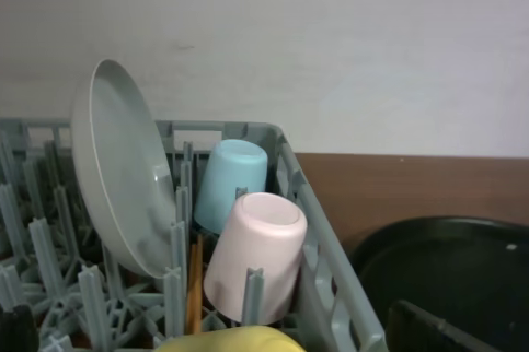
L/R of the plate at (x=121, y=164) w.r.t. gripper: left
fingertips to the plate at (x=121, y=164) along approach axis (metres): 0.24
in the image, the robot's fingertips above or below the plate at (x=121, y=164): below
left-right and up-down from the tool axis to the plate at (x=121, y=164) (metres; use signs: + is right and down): [-0.09, 0.04]
